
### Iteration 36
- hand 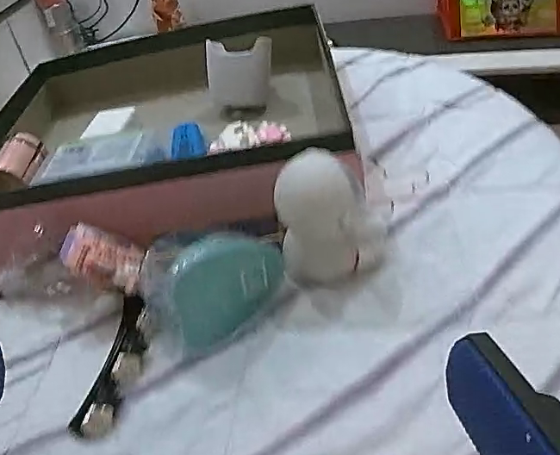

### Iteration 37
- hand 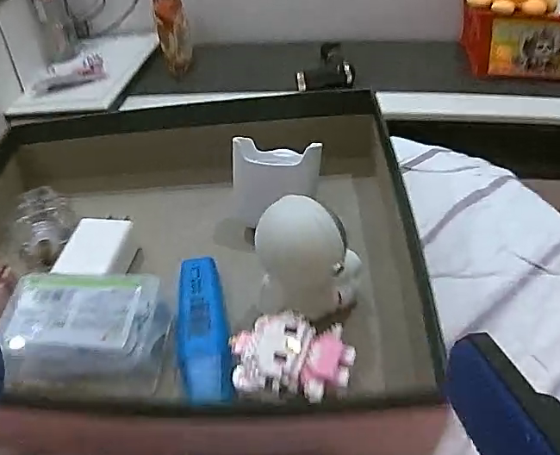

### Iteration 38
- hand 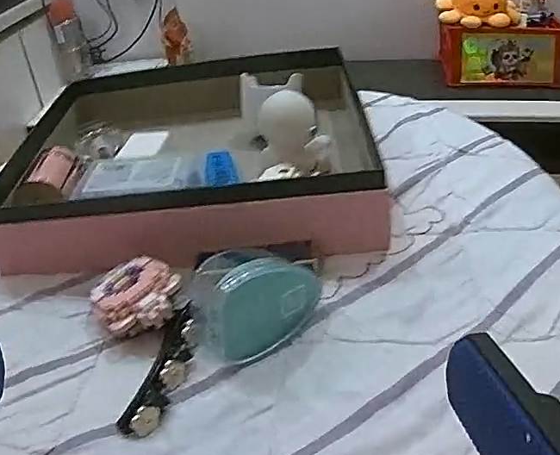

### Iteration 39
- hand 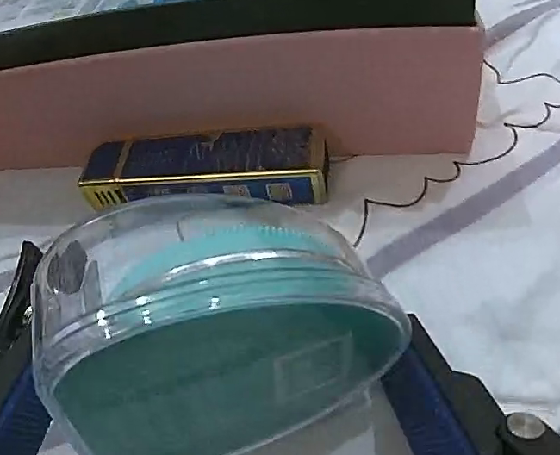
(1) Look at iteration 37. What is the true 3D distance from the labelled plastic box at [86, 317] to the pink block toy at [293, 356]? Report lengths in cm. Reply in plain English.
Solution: It's about 10.6 centimetres.
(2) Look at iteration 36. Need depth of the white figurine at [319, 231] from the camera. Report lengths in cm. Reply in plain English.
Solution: 25.0 centimetres.
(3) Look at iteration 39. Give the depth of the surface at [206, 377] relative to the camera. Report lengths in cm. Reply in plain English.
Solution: Around 9.1 centimetres.
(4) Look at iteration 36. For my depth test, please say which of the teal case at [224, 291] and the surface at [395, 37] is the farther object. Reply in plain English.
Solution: The surface at [395, 37].
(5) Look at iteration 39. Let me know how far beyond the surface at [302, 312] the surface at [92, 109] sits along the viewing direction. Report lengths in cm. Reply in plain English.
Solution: Roughly 7.1 centimetres.
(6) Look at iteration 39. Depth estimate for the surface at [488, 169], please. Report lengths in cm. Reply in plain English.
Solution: Roughly 15.7 centimetres from the viewpoint.
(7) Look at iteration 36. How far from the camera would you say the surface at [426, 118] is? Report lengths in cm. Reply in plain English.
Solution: Around 37.5 centimetres.
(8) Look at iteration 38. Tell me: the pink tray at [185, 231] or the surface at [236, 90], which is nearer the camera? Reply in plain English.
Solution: The nearer one is the pink tray at [185, 231].
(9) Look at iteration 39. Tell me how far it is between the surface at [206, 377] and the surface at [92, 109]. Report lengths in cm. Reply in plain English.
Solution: I'd say 10.8 centimetres.
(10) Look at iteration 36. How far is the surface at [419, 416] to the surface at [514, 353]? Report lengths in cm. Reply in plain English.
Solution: They're about 5.4 centimetres apart.
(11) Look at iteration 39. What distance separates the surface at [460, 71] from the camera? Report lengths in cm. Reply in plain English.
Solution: The surface at [460, 71] sits about 14.1 centimetres away.
